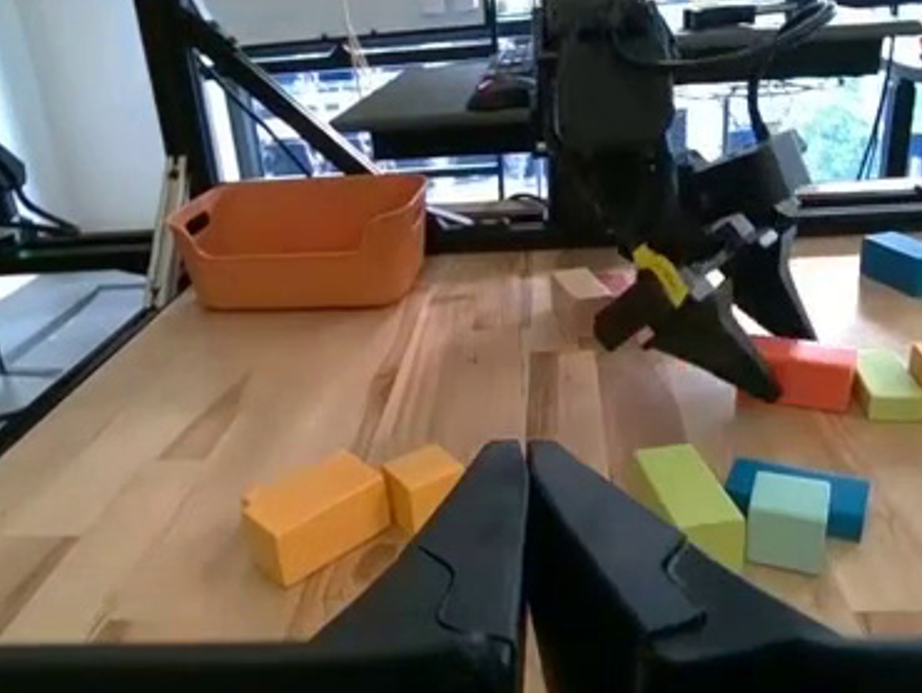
Query: Where is the green block @ (684, 497) left-right relative to the gripper fingers, and how far (centimeters)? Just the number. Use signs: + is right.
Result: +8.6
Query: Which direction, left or right, aligns the end effector with the red block @ (813, 367)?
Result: right
Query: How far does the hand need to go straight ahead to be even with the green block @ (684, 497) (centimeters)? Just the number.
Result: 20.0
Query: Question for the scene: gripper goes 70 cm ahead in its facing direction — is the red block @ (813, 367) still beyond it? True or false?
Result: false
Query: in gripper frame, up/down to the green block @ (684, 497) (centimeters)? Just the number. Positive means up.
Result: -12.8
